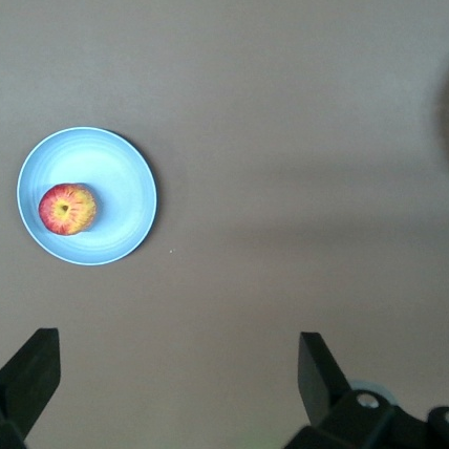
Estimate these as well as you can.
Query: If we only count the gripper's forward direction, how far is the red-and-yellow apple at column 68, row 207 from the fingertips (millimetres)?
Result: 380
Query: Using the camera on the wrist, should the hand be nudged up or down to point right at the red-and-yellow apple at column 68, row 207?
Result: up
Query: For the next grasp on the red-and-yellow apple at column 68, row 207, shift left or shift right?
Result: left
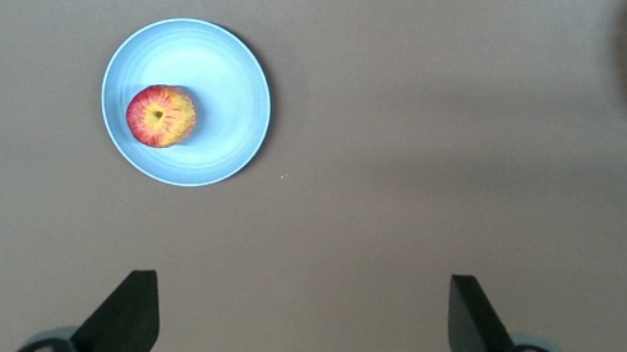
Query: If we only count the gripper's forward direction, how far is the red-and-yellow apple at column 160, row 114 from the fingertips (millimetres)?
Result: 384
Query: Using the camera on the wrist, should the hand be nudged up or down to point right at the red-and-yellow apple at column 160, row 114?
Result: up
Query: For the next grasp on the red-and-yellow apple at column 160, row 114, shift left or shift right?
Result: left
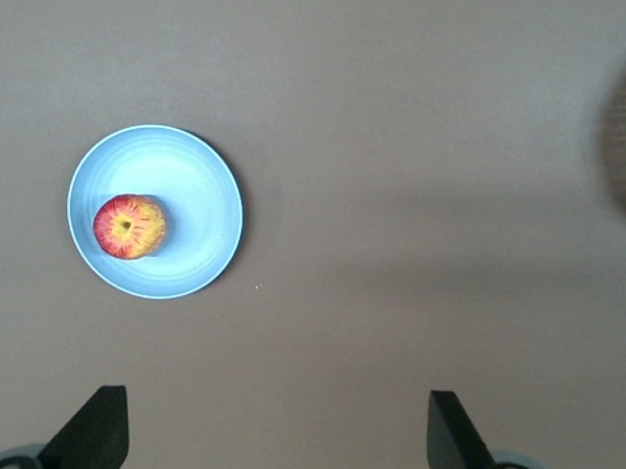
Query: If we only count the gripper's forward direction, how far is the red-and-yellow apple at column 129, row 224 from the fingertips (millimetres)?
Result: 381
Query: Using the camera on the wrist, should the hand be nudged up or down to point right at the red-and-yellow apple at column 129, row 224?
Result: up
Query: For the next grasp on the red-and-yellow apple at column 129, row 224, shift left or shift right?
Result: left
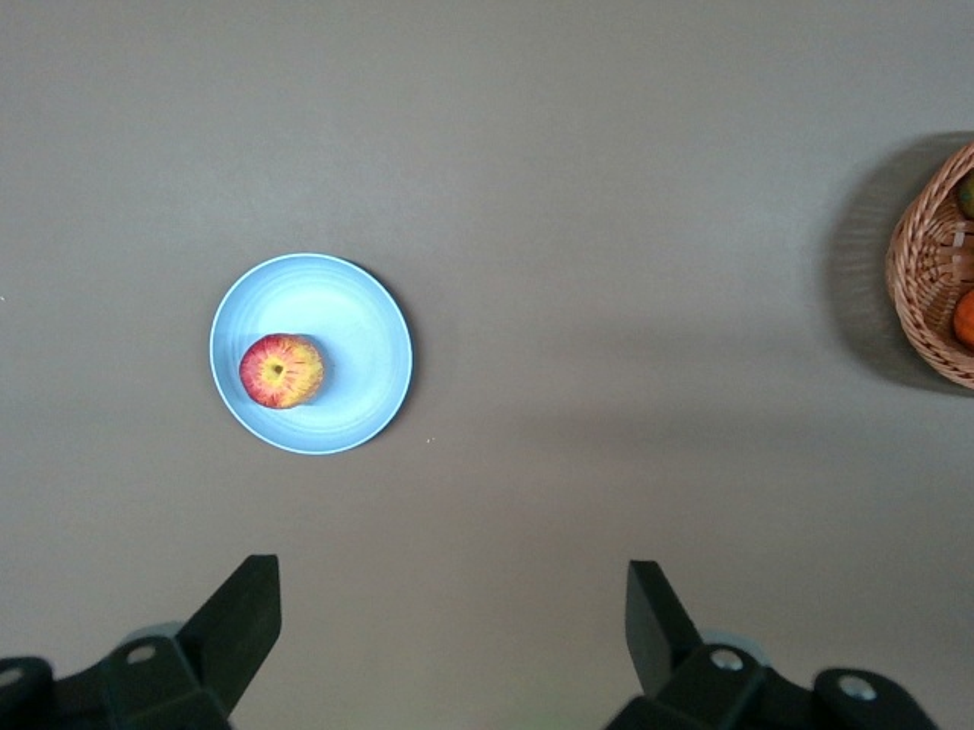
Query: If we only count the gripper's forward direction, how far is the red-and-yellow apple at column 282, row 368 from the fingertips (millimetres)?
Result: 381
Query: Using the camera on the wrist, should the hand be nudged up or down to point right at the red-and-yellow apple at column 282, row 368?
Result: up
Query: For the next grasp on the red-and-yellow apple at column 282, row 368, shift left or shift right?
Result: left
